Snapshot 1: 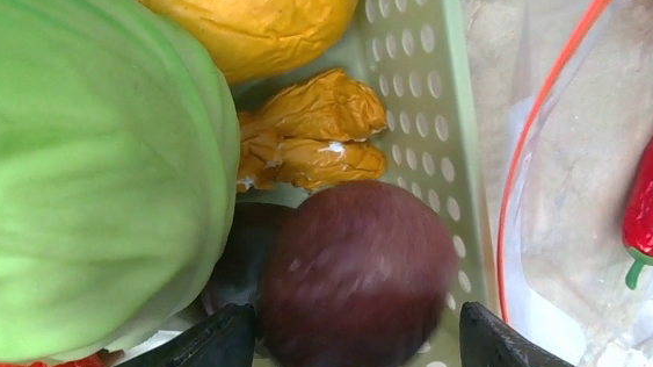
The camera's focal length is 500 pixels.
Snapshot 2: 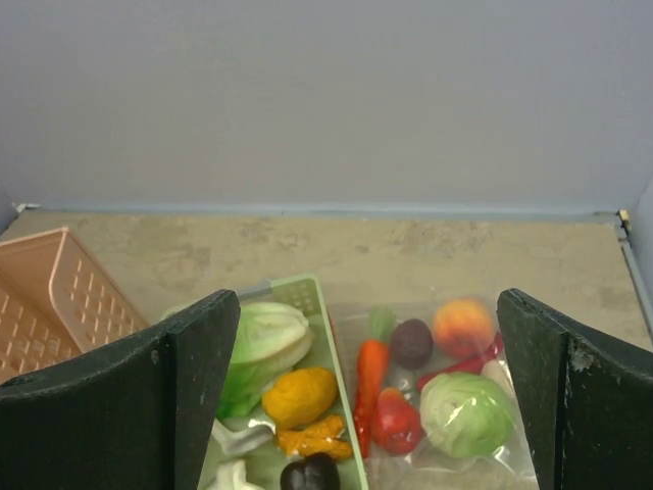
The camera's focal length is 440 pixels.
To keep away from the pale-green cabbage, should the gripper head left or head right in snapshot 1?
right
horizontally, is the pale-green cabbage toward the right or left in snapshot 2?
right
